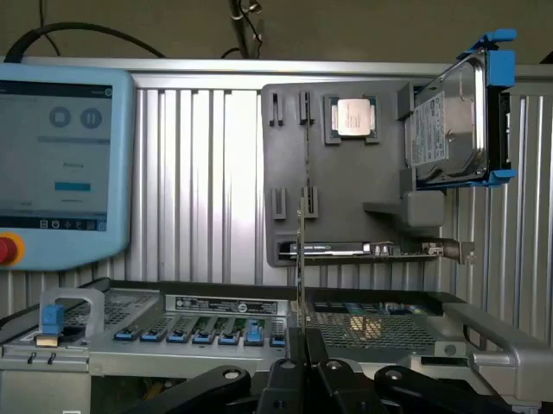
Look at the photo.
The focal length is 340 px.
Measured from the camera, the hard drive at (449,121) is 30 centimetres away.
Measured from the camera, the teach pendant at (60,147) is 38 centimetres away.
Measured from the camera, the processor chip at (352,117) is 39 centimetres away.
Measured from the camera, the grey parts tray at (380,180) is 41 centimetres away.
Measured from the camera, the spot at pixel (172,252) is 41 centimetres away.
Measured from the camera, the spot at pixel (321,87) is 40 centimetres away.
